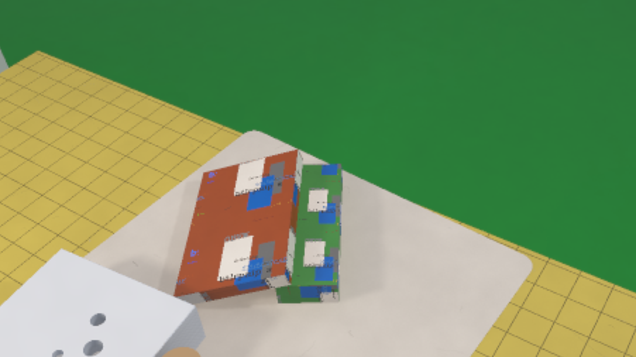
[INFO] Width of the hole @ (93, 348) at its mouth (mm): 12 millimeters
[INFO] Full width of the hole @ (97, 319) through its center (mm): 10 millimeters
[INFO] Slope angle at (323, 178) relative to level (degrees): 0°
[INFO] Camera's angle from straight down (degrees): 48°
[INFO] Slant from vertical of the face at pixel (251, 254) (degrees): 74°
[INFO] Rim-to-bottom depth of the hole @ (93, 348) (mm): 12 millimeters
